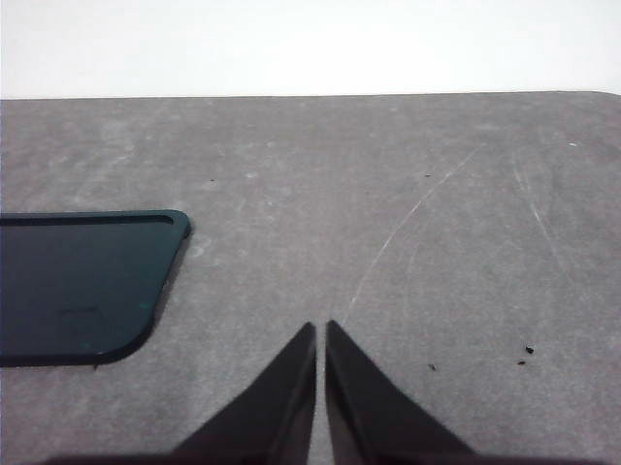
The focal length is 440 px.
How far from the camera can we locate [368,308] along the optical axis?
0.956 feet

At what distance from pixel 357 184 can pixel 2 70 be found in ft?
1.869

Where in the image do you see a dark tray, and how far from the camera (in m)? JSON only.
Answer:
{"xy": [78, 287], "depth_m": 0.306}

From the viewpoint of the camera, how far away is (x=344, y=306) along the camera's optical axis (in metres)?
0.293

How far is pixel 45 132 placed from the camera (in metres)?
0.553

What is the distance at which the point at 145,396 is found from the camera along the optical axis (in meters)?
0.237

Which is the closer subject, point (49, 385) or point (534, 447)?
point (534, 447)

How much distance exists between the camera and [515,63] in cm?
65.8

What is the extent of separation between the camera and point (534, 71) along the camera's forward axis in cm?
66.5

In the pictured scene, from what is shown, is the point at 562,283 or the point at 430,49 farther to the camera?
the point at 430,49

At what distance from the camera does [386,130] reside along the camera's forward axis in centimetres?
55.6

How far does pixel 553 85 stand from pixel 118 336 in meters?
0.698

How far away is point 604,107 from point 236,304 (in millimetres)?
617

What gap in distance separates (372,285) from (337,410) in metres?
0.214

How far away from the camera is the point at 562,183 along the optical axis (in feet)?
1.430

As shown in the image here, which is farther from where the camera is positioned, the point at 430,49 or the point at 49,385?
the point at 430,49

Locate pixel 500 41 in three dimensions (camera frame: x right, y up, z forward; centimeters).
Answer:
(26.4, 27.7, 63.9)

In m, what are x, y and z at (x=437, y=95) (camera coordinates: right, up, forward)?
(0.182, 0.208, 0.671)
